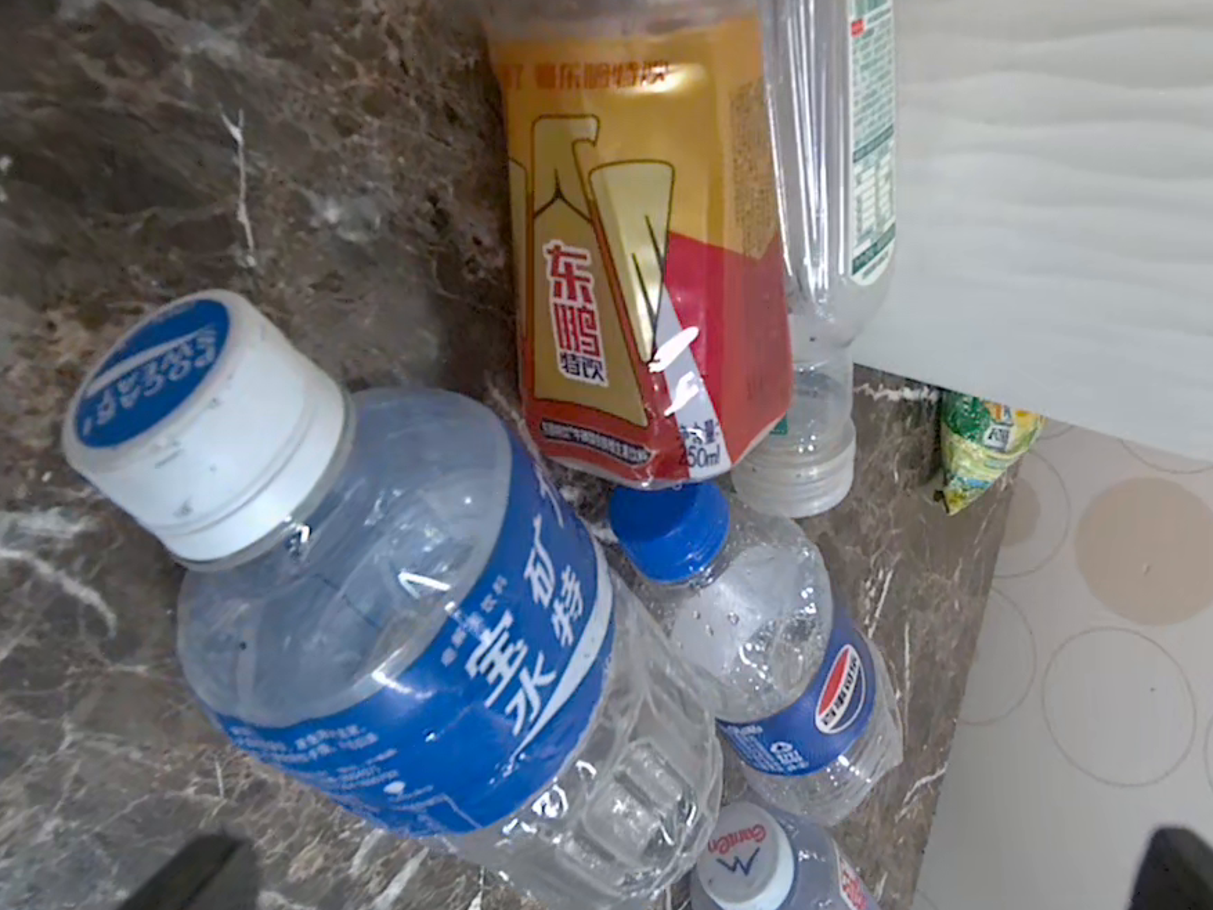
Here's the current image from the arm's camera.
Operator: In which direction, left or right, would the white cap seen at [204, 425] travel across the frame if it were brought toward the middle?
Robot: right
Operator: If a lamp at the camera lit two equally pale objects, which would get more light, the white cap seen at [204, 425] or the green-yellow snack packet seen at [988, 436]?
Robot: the white cap
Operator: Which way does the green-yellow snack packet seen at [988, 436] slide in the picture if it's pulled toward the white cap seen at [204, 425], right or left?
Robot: left
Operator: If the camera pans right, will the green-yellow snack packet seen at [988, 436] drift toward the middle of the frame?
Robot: yes
